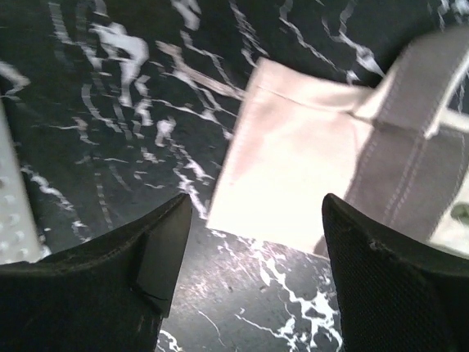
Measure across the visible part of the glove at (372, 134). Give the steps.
Real size: about 16.2 cm
Edges: (243, 102), (468, 159)
Apparent size = sqrt((468 - 243)^2 + (159 - 102)^2) = 232 px
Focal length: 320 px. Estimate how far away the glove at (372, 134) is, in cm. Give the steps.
Depth = focal length * real size / apparent size = 320 * 16.2 / 232 = 22.3 cm
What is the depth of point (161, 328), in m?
0.11
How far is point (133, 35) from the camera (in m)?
0.22
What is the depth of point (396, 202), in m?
0.23
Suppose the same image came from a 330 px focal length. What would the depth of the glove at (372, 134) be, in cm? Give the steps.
Depth = focal length * real size / apparent size = 330 * 16.2 / 232 = 23.0 cm
